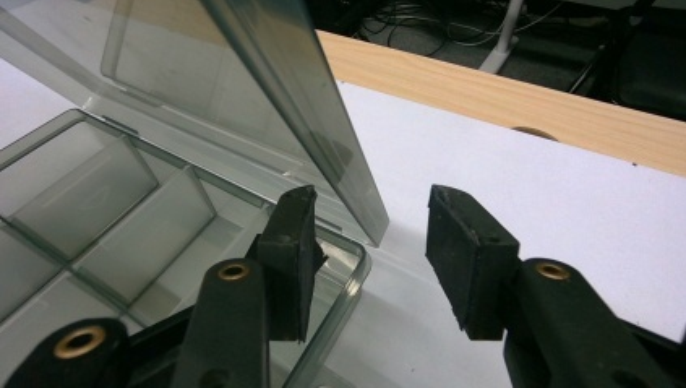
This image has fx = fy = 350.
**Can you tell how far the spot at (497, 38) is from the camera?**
58.8 inches

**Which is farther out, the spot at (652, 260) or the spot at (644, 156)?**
The spot at (644, 156)

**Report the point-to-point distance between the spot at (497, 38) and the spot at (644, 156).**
57.9 inches

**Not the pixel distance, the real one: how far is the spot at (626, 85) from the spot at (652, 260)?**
25.2 inches

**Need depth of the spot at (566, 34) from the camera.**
59.5 inches

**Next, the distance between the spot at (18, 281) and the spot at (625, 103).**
33.4 inches

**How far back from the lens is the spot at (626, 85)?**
25.3 inches

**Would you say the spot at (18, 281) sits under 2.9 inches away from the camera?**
No

